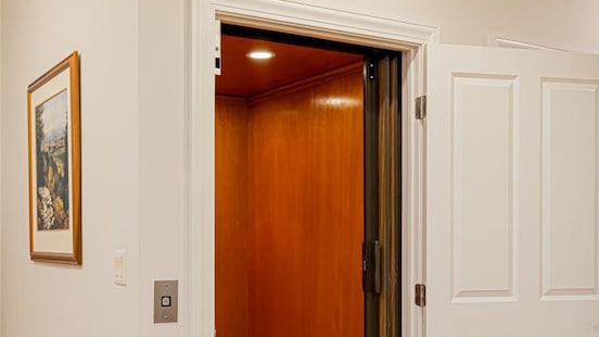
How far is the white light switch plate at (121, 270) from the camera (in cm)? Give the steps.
Endpoints: (120, 249), (120, 286)
True span ≈ 12.2 cm
Apparent span = 286 - 249 = 37 px
Focal length ≈ 790 px
Depth = focal length * true span / apparent span = 790 * 12.2 / 37 = 260.5 cm
